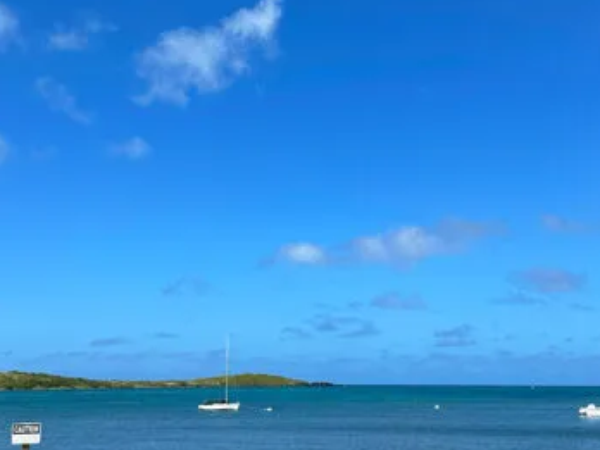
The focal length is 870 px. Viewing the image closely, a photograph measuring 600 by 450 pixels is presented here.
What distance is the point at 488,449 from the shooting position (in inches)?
1668

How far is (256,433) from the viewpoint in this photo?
57.2 m

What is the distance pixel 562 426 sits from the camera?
6444cm

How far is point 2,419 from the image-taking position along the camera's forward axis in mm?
80071

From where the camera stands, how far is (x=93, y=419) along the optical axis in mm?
76409

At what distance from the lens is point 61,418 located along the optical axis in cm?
8001
